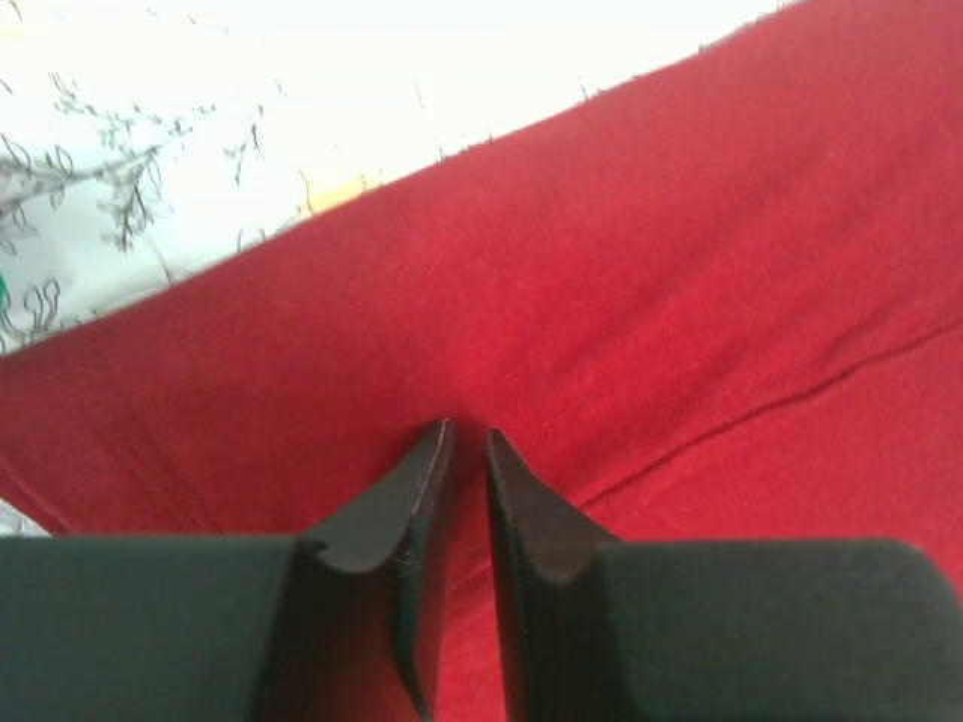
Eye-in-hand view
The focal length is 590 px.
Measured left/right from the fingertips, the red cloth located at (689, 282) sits 6.1 centimeters to the right.
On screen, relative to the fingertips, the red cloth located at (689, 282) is higher.
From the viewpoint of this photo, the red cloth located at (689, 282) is 16.0 centimeters away.
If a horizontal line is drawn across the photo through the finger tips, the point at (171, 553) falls below it.
